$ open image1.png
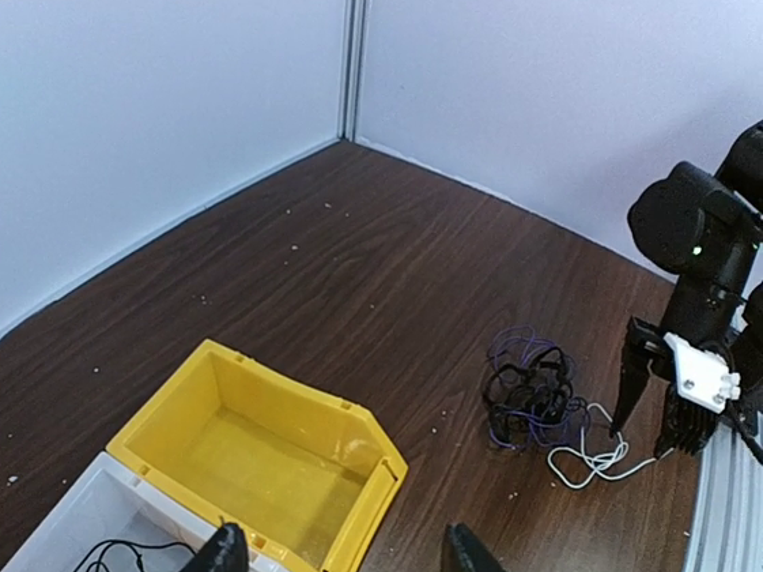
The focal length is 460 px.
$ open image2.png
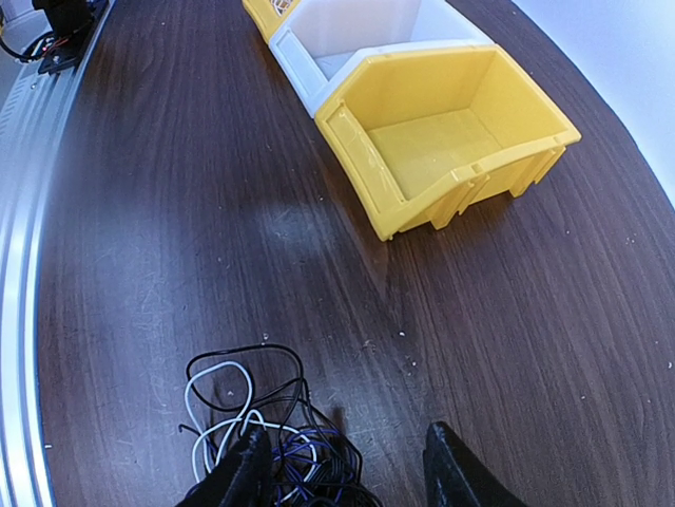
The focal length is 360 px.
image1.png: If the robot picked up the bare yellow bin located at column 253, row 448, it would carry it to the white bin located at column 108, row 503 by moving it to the left in the frame.
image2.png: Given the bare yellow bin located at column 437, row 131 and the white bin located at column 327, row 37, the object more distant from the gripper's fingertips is the white bin.
